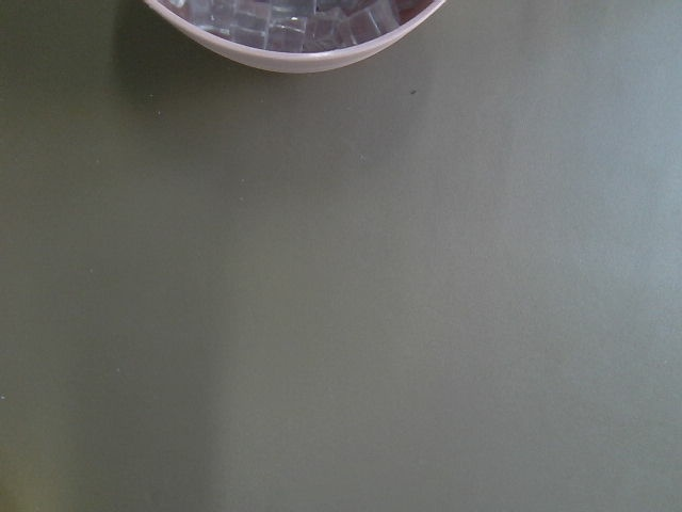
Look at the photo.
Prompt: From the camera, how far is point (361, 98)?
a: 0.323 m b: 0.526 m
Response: a

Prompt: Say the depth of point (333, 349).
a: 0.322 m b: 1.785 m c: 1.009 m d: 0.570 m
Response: a

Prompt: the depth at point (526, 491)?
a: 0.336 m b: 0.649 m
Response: a

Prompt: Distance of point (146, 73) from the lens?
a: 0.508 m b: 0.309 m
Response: b

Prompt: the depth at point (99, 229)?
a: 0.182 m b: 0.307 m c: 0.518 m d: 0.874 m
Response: b

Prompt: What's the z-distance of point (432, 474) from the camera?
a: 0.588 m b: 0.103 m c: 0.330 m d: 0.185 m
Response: c

